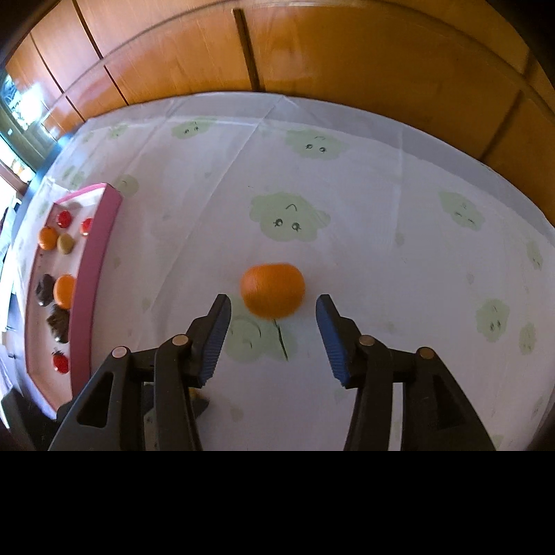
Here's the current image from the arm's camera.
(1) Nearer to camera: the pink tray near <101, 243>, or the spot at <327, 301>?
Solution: the spot at <327, 301>
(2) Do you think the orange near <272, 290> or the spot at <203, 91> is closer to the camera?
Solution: the orange near <272, 290>
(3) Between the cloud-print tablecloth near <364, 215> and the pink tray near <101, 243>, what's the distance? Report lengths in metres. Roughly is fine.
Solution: about 0.26 metres
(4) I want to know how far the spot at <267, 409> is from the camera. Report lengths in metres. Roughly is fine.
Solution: about 0.12 metres
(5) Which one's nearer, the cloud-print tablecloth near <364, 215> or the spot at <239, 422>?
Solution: the spot at <239, 422>
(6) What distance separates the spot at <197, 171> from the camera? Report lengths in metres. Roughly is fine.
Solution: about 0.21 metres
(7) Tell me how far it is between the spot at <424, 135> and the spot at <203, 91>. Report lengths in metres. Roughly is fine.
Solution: about 0.36 metres
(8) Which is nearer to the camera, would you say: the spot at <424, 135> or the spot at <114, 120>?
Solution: the spot at <424, 135>
